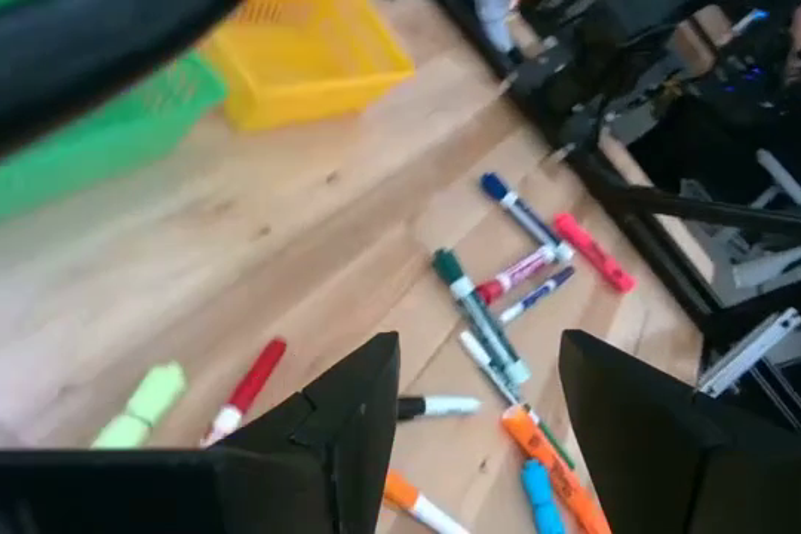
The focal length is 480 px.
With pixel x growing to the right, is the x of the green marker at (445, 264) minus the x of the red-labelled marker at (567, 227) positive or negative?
negative
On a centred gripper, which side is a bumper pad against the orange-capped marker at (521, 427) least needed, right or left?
left
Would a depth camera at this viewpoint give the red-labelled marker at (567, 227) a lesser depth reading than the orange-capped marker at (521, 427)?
no
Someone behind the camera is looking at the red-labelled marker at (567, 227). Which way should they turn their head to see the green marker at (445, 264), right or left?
left
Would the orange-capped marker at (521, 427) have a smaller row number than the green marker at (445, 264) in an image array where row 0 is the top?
no
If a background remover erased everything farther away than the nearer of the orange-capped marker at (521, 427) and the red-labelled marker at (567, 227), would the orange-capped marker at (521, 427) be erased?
no
